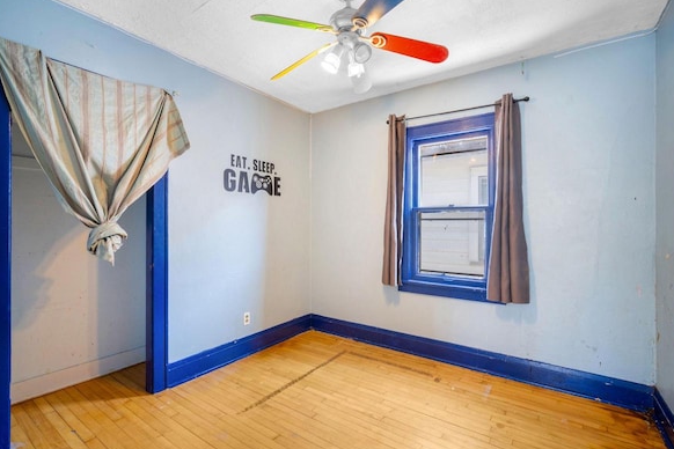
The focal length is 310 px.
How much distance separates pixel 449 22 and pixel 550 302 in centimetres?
231

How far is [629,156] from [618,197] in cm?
30

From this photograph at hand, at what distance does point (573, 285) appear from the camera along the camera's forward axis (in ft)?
8.03

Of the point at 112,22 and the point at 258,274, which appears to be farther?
the point at 258,274

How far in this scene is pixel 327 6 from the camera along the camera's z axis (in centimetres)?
198

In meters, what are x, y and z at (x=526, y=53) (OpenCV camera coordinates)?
(1.57, -1.42, 2.54)

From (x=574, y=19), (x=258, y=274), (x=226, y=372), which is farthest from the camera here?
(x=258, y=274)

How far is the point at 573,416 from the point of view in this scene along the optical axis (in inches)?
84.9

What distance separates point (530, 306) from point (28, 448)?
360 cm

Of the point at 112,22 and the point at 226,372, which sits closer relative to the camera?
the point at 112,22

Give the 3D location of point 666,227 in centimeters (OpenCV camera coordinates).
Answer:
(214, 2, 199)

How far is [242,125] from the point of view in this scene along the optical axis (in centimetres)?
313

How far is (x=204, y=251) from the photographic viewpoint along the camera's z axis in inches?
111

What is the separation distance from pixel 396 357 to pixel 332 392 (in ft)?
3.02

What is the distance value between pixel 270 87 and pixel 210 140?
887 millimetres

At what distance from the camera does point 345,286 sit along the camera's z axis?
12.1 ft

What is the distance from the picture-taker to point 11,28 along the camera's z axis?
1816 millimetres

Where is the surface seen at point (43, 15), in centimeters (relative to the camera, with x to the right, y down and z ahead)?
(-183, -130, 193)

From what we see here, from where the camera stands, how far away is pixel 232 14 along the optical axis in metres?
2.07

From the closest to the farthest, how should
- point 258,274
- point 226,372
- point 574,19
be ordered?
point 574,19 → point 226,372 → point 258,274

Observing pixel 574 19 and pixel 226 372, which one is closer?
pixel 574 19

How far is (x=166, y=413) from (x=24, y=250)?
1672 millimetres

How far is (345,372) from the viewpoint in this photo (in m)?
2.81
